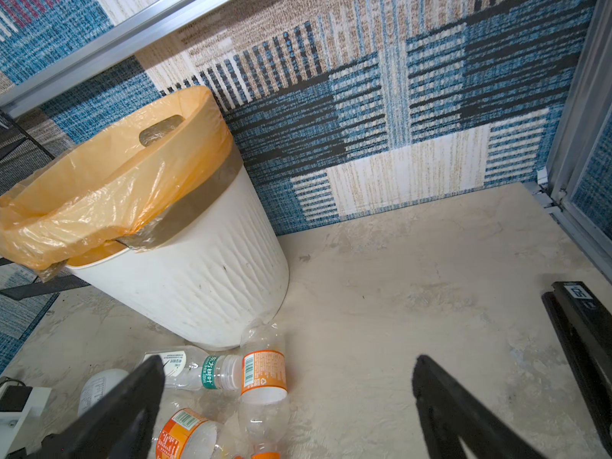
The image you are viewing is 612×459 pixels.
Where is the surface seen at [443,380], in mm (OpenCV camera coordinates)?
(42, 43, 83)

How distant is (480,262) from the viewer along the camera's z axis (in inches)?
14.95

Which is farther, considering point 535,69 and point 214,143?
point 535,69

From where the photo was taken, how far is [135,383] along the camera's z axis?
0.075m

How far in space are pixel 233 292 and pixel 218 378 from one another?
0.111 metres

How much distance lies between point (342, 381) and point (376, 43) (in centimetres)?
40.9

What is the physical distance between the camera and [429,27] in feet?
1.072

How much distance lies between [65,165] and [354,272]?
17.76 inches

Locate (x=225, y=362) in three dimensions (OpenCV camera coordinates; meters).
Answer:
(-0.111, 0.170, 0.349)

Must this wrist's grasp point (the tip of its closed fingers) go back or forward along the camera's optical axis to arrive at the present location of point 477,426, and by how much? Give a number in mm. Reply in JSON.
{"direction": "back", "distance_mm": 27}

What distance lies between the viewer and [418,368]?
96 mm

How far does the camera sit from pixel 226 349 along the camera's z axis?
15.96 inches

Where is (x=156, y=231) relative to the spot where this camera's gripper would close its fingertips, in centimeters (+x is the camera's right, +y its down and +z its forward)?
(-12.5, -4.7, 12.6)

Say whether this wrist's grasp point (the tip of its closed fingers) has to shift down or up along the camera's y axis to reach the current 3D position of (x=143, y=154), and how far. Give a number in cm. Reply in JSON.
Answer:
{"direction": "up", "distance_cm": 10.8}

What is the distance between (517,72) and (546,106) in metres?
0.072

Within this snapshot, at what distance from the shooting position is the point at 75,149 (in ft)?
1.158

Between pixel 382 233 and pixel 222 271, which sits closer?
pixel 222 271

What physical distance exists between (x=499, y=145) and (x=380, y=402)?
15.60 inches

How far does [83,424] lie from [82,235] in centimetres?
18.7

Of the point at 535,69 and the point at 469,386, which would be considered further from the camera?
the point at 535,69

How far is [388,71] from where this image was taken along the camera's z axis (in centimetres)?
36.2

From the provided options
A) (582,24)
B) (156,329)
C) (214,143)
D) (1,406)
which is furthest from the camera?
(156,329)

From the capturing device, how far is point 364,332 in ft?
1.195

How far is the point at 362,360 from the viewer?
342mm

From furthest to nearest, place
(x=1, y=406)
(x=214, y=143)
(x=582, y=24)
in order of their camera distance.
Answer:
(x=582, y=24) → (x=1, y=406) → (x=214, y=143)

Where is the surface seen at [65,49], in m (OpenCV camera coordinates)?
(-0.341, -0.239, 0.342)

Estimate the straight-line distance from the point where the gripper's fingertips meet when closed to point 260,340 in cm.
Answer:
27.6
